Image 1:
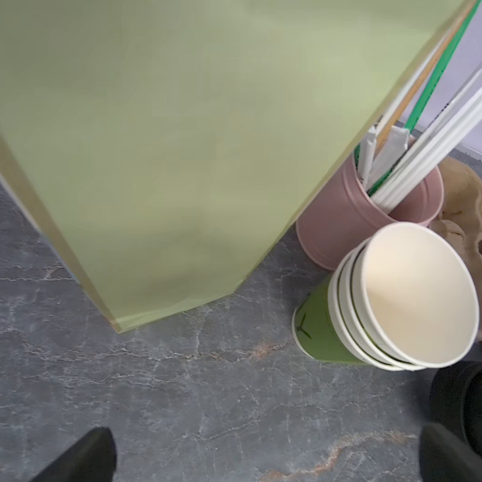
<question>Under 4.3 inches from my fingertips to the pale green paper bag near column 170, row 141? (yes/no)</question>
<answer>Yes</answer>
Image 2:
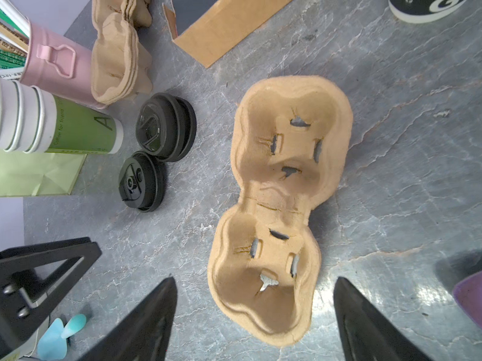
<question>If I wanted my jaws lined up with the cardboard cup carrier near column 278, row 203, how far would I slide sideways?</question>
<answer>0.9 inches to the right</answer>
